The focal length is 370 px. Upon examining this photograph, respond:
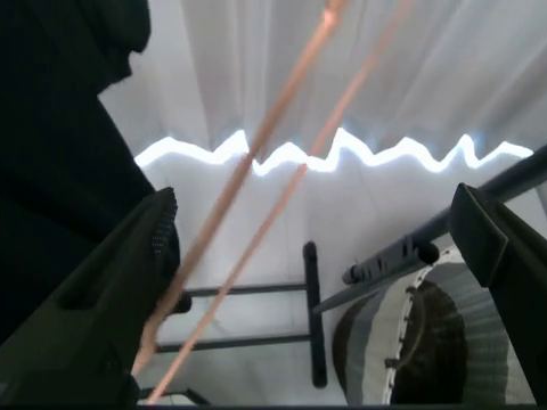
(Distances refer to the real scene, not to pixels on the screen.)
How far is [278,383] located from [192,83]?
82.6 centimetres

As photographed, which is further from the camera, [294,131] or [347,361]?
[294,131]

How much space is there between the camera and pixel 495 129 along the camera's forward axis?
1.18m

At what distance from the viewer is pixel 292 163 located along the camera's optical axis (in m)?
1.22

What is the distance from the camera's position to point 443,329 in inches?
39.30

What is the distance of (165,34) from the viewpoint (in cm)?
78.9

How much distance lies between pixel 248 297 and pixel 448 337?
563mm

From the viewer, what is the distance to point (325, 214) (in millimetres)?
1180

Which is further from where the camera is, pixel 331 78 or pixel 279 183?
pixel 279 183

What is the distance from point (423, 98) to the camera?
39.95 inches

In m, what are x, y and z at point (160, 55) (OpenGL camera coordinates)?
(-0.261, 0.347, -0.853)

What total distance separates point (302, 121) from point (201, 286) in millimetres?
568

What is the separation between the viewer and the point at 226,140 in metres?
1.22

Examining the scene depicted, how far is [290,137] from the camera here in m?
1.17

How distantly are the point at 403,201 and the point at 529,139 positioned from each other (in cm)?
50.4

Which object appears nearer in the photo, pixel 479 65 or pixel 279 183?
pixel 479 65

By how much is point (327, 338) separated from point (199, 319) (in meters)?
0.37

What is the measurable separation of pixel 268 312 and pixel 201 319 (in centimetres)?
19.1

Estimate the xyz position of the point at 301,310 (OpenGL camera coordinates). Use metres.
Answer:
(0.083, -0.309, -1.081)

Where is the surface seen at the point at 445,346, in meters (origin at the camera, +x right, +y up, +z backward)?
(0.471, -0.389, -0.989)

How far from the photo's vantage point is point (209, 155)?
120.4cm
